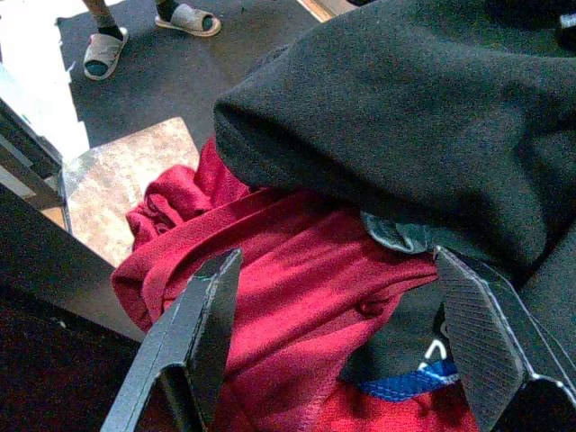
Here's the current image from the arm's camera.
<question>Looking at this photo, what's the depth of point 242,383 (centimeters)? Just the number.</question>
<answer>14.6</answer>
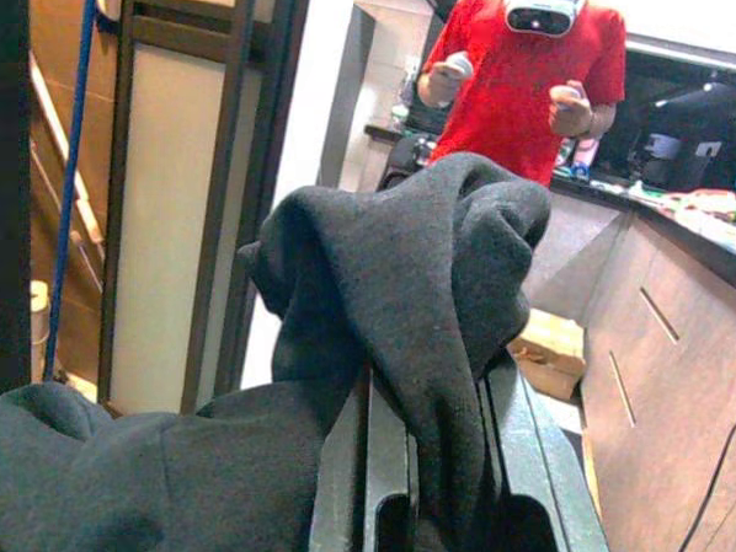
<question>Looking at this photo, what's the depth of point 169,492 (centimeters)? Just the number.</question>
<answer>9.4</answer>
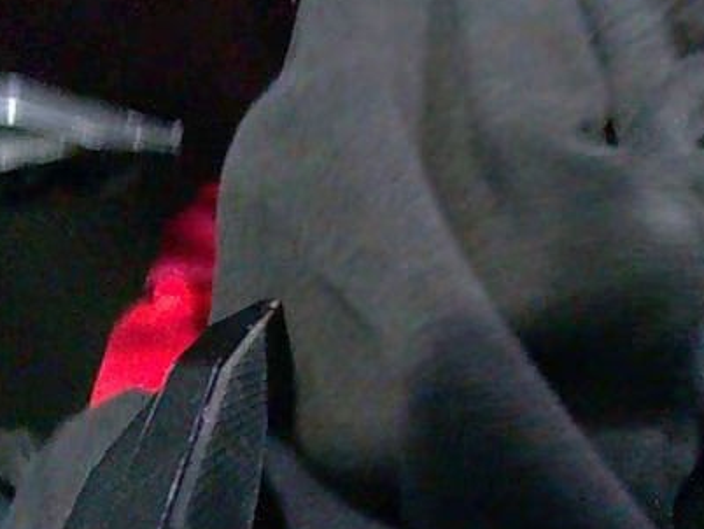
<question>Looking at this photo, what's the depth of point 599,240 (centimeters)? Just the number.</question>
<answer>8.8</answer>
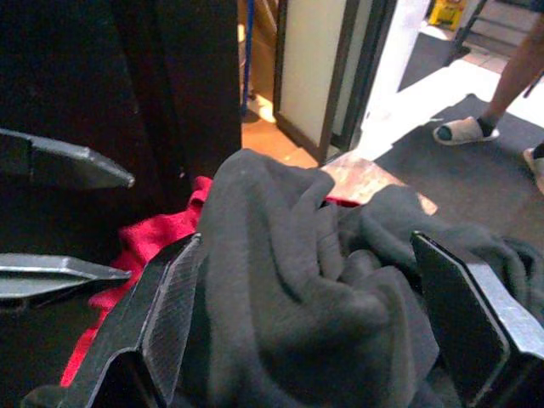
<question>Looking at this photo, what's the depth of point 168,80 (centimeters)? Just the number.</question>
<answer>32.9</answer>
